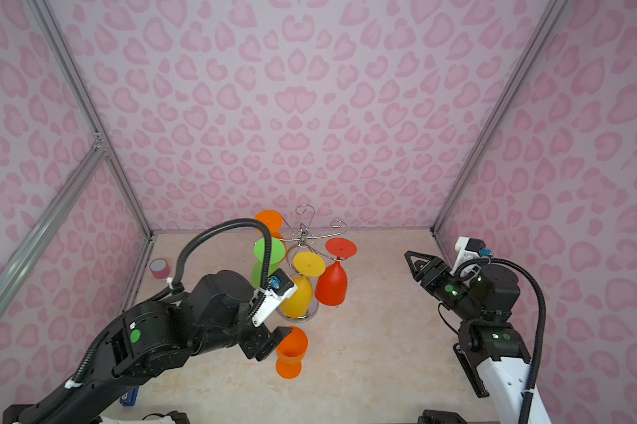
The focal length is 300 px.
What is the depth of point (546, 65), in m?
0.758
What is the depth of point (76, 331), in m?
0.844
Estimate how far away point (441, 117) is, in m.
0.918
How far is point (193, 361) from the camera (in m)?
0.898
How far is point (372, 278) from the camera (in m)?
1.088
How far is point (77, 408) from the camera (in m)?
0.362
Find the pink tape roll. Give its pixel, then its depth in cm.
(160, 269), 104.3 cm
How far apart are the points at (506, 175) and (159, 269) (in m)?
1.129
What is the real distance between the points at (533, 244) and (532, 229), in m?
0.041
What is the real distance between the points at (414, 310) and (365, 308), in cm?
16.0
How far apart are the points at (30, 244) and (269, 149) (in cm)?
69.7
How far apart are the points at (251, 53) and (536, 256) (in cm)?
93.0
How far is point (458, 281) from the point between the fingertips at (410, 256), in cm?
12.4
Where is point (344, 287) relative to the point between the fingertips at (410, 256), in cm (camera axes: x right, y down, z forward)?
-13.8, 8.2, 8.0
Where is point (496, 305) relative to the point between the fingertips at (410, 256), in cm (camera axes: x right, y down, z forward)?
5.8, 8.2, -20.1
